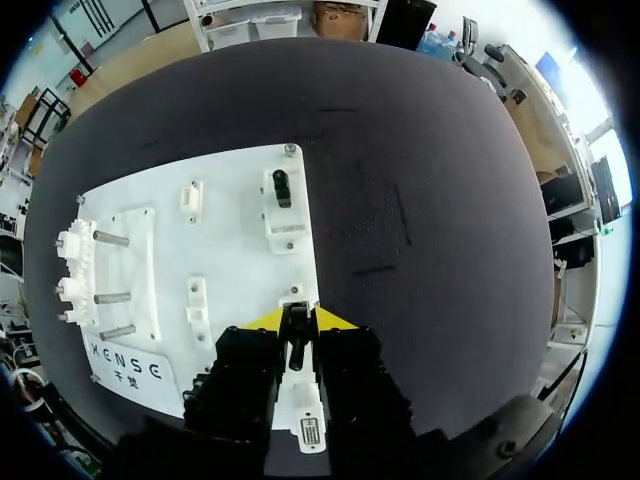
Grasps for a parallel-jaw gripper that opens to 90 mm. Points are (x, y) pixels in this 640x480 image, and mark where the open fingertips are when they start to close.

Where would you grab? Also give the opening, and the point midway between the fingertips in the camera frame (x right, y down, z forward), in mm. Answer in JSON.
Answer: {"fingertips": [[176, 199], [210, 198]], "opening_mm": 35, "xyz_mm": [-95, -29, 155]}

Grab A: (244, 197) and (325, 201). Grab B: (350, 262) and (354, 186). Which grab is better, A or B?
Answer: A

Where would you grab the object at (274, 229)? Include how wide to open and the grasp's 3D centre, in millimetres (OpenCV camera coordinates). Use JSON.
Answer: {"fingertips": [[244, 201], [324, 197]], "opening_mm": 53, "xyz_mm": [-16, -23, 137]}

